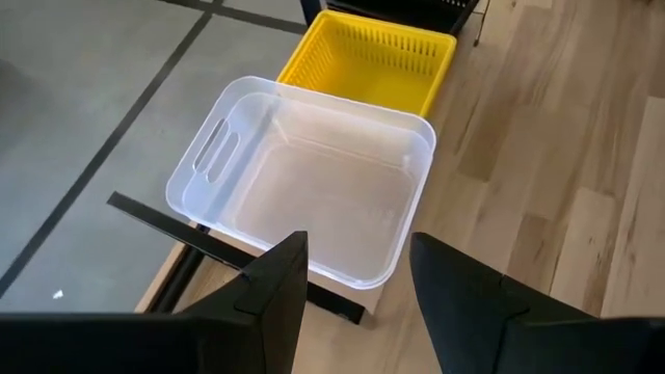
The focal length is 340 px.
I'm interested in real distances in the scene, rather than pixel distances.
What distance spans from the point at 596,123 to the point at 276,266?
0.462m

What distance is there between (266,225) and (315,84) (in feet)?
0.593

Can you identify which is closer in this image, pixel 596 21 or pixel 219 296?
pixel 219 296

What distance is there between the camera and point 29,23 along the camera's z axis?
7.220ft

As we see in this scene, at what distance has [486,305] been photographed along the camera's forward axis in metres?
0.064

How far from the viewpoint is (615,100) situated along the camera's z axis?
401mm

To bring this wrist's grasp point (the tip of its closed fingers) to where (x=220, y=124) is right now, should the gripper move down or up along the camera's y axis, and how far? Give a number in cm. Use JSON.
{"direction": "up", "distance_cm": 8.4}

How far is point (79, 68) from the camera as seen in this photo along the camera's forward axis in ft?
6.425

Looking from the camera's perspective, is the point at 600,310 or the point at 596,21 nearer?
the point at 600,310

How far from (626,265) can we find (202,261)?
0.463 meters

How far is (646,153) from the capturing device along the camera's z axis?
0.370 metres

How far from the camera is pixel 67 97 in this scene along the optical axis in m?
1.878

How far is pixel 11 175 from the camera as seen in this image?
67.87 inches

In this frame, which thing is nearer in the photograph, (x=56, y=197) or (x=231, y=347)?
(x=231, y=347)

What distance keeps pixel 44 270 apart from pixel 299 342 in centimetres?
168.5

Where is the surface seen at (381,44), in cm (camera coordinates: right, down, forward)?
(5.3, -16.7, 38.2)

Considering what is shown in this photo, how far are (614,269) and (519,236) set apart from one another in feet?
0.299

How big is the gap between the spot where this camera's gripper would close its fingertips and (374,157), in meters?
0.261

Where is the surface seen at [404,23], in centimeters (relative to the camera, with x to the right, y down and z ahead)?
(9.2, -22.2, 44.4)

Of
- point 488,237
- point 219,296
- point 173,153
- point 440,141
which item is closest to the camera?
point 219,296

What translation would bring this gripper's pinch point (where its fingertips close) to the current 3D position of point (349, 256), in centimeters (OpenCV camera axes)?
(0.5, 4.8, 23.4)

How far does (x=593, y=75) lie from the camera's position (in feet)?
1.374

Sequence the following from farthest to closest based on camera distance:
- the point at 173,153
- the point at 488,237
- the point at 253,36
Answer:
1. the point at 253,36
2. the point at 173,153
3. the point at 488,237

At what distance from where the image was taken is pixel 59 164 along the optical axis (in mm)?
1696

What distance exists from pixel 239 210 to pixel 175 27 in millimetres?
2016

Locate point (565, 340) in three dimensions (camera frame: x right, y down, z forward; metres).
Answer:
(0.032, 0.021, 0.046)

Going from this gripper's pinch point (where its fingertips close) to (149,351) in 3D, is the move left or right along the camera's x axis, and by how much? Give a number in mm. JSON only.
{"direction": "left", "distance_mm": 29}
